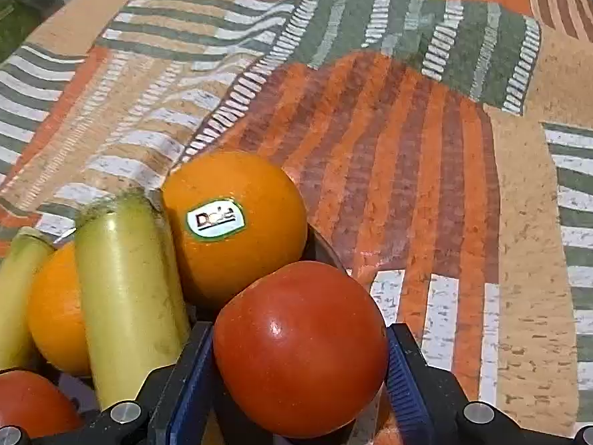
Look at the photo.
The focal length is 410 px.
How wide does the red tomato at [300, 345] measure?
~1.8 in

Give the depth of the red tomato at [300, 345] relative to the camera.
~3.7 in

